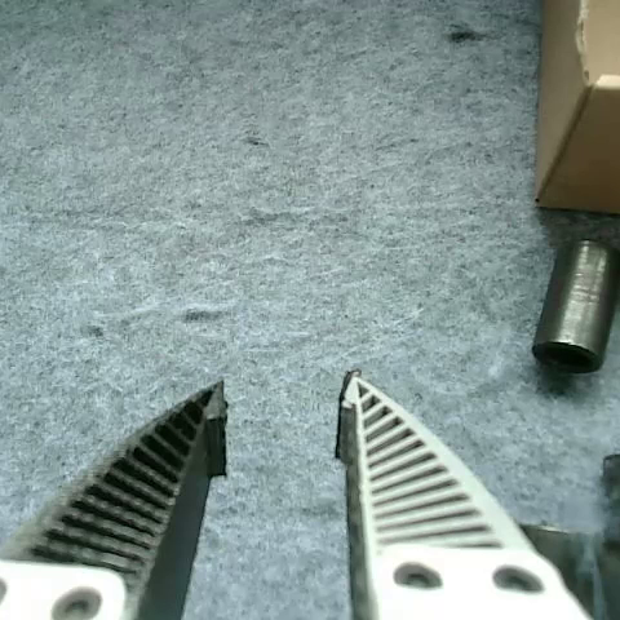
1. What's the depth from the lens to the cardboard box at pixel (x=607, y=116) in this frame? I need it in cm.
14.7 centimetres
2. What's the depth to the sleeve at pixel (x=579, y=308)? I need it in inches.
6.2 inches
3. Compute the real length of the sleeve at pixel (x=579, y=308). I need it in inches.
1.4 inches
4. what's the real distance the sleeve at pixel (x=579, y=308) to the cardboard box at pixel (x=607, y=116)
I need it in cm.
4.9 centimetres
